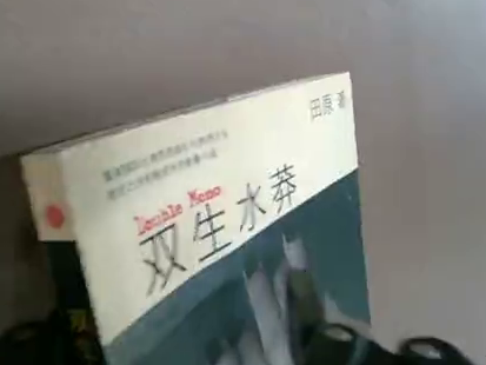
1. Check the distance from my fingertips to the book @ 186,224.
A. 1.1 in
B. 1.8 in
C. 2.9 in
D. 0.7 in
A
